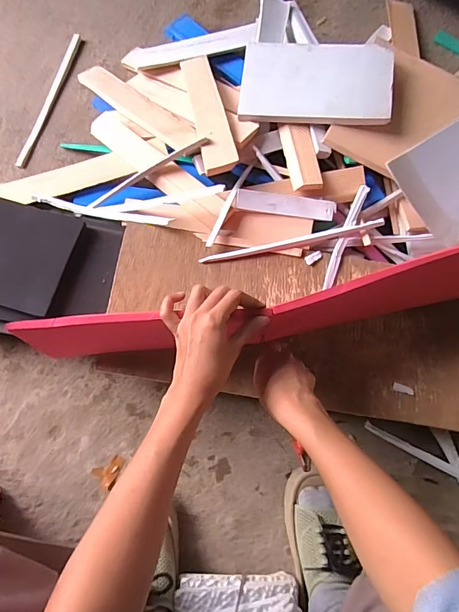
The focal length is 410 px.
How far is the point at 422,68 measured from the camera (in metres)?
0.653

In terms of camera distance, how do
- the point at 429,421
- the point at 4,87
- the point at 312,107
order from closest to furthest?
the point at 429,421
the point at 312,107
the point at 4,87

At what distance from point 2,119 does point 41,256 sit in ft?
1.036

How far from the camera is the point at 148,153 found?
660mm

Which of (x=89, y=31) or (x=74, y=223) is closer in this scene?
(x=74, y=223)

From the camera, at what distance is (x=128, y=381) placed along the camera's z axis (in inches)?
24.55

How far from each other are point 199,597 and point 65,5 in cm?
102.7

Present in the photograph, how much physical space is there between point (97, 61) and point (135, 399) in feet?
2.049

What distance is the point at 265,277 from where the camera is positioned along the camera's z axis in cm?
60.1

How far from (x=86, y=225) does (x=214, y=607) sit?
53.7cm

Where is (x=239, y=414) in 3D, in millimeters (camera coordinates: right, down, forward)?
(15, 165, 622)

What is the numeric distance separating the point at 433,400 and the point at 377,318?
0.441ft

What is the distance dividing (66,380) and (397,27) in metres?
0.862

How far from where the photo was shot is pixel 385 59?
0.610m

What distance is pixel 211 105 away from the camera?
644 mm

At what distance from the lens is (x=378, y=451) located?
2.000 ft

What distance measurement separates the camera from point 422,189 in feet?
1.924

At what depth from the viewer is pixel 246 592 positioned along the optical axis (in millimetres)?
510

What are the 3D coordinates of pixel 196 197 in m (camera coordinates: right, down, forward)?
(-0.049, -0.159, 0.598)

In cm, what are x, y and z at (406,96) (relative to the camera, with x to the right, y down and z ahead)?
(27.2, -32.2, 62.6)

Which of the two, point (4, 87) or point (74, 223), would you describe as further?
point (4, 87)

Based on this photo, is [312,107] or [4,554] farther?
[312,107]

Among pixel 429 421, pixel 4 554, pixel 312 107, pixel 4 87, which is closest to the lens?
pixel 4 554
